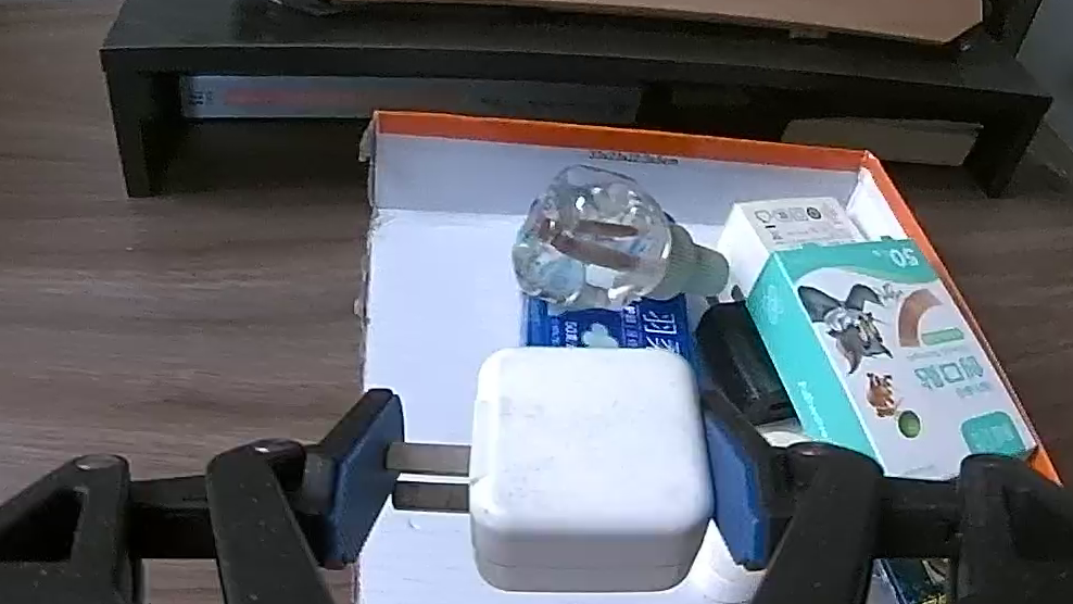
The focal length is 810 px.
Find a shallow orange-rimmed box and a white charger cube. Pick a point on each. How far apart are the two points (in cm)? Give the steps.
Shallow orange-rimmed box: at (451, 180), depth ~ 34.2 cm
White charger cube: at (590, 450), depth ~ 13.0 cm
Difference across the image ~ 7.3 cm
Depth difference = 34.2 - 13.0 = 21.2 cm
Distance = sqrt(difference across the image**2 + depth difference**2) = sqrt(7.3**2 + 21.2**2) = 22.4 cm
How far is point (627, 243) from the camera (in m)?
0.260
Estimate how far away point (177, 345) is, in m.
0.278
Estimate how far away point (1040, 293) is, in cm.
39.0
